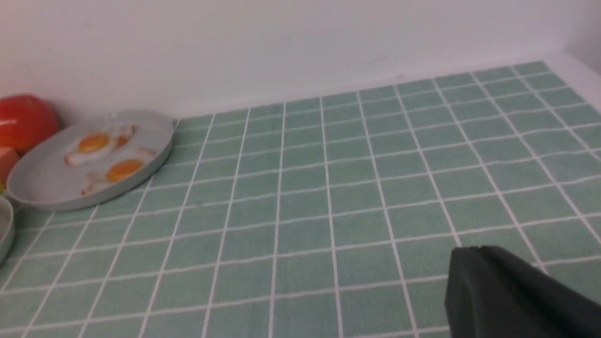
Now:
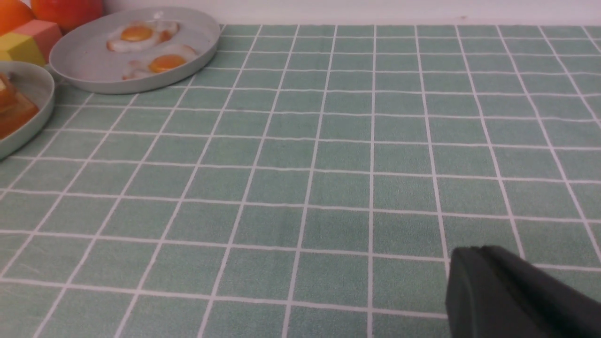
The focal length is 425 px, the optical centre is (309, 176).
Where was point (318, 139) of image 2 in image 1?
[278, 221]
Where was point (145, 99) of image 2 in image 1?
[105, 209]
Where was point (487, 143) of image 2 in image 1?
[437, 198]
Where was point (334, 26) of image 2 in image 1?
[283, 104]
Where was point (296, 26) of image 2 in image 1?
[248, 109]
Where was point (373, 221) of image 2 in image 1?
[340, 301]
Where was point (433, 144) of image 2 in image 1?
[387, 208]
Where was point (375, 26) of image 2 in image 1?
[321, 97]
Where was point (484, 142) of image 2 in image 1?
[435, 197]
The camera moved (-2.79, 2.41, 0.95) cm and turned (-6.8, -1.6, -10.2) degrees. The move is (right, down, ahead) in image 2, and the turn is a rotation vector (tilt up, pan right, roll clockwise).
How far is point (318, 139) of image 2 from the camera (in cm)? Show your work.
Same point in image 1: (278, 221)
Lens distortion: small
Corrected for the turn = (278, 221) rotated by (6.8, 1.6, 10.2) degrees = (287, 166)
Shift in x = 287 - 318 = -31 px
Pixels from centre = 287 - 309 = -22 px
Depth = (focal length * move right - pixels from centre * move ahead) / shift = (425 * (-2.79) - (-22) * 0.95) / (-31) = (-1185.75 - (-20.9)) / (-31) = -1164.85 / (-31) = 37.6 cm
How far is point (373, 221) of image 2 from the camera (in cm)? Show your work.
Same point in image 1: (340, 301)
Lens distortion: small
Corrected for the turn = (340, 301) rotated by (6.8, 1.6, 10.2) degrees = (333, 253)
Shift in x = 333 - 373 = -40 px
Pixels from centre = 333 - 309 = 24 px
Depth = (focal length * move right - pixels from centre * move ahead) / shift = (425 * (-2.79) - 24 * 0.95) / (-40) = (-1185.75 - 22.8) / (-40) = -1208.55 / (-40) = 30.2 cm
